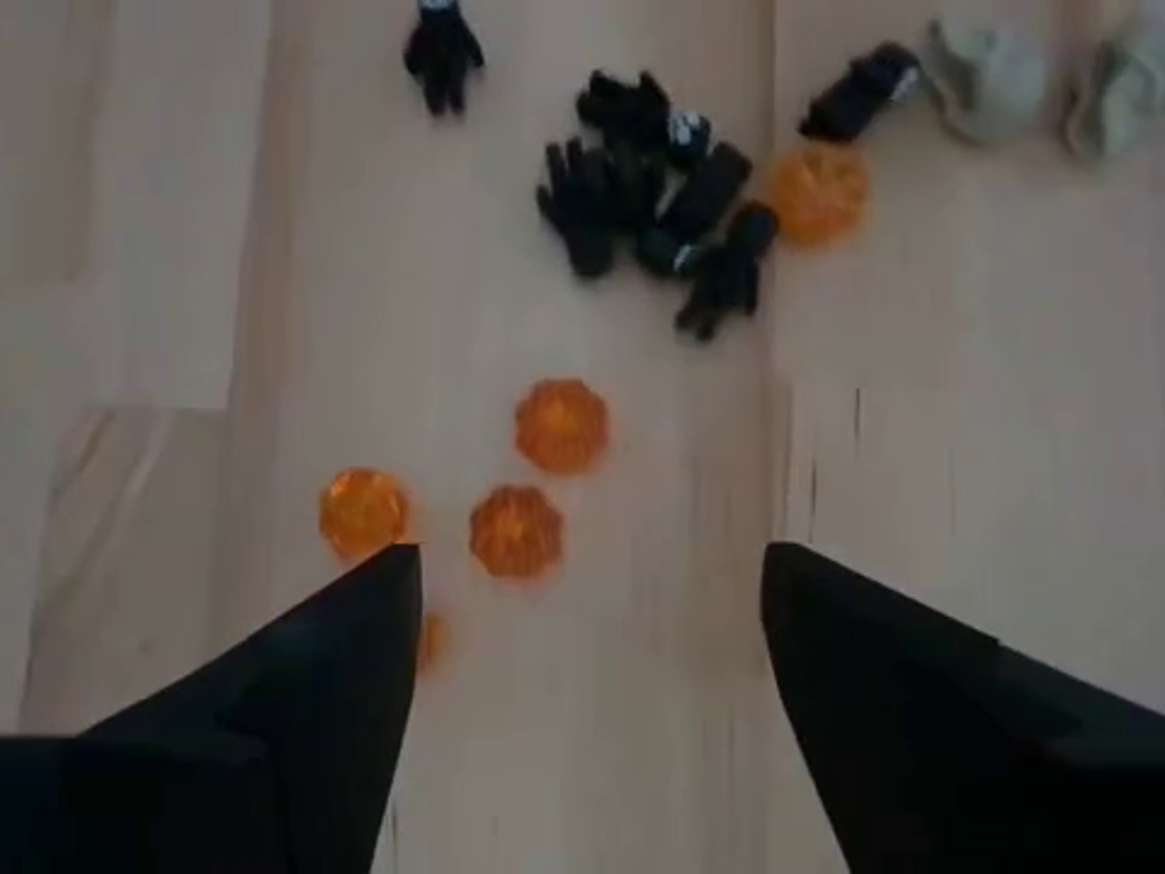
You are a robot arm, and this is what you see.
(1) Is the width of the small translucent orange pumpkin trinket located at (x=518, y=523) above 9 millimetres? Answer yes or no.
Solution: Yes
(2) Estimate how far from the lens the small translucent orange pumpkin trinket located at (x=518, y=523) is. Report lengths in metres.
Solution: 0.189 metres
